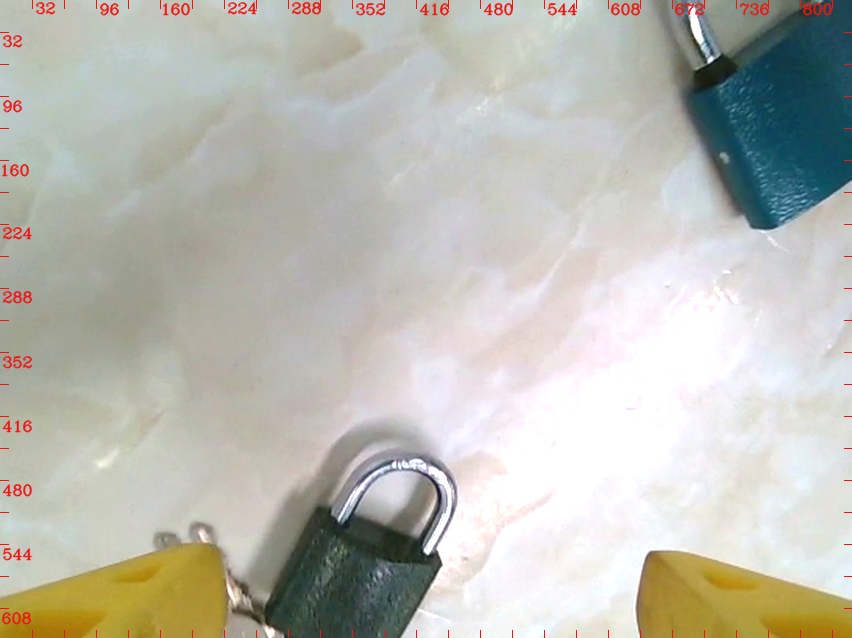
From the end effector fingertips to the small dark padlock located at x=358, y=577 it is 5 cm.
